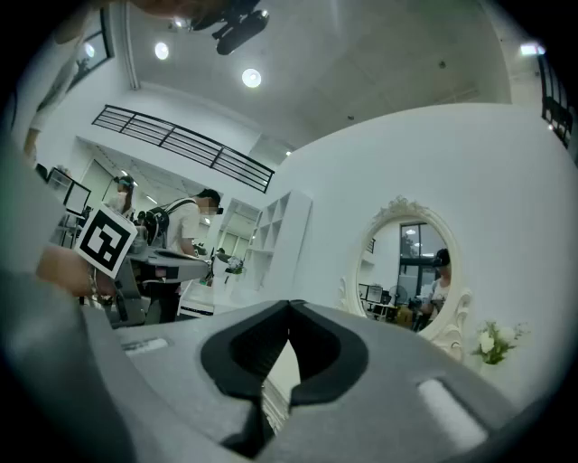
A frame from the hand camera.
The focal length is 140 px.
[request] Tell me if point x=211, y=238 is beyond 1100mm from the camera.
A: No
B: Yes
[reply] B
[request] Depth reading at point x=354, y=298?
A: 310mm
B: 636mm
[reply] B
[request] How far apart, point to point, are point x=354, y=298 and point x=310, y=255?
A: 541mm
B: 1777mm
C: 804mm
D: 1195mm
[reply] A
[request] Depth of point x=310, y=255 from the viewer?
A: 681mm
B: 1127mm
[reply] B
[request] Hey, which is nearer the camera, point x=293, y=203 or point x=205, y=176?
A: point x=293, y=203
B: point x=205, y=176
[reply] A
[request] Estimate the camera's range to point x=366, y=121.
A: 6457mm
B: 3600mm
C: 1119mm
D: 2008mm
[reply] C
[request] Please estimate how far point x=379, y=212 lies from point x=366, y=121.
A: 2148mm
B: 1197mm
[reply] B
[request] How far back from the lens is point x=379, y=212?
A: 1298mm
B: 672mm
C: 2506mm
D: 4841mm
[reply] B
